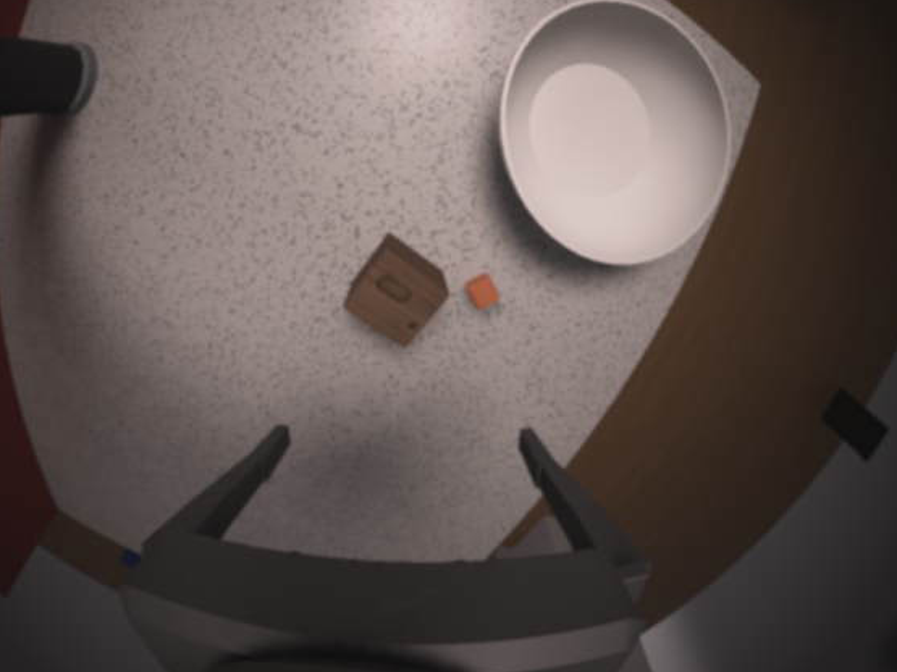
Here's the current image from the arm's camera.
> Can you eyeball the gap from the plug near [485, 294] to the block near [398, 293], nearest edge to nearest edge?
About 2.5cm
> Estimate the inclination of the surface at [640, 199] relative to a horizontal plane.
About 46°
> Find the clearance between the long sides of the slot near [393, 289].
About 1.5cm
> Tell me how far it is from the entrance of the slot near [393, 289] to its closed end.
About 1.2cm
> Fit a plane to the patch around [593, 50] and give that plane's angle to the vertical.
About 46°
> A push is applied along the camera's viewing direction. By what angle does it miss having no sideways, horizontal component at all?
About 28°
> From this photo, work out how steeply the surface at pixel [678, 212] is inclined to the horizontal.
About 69°
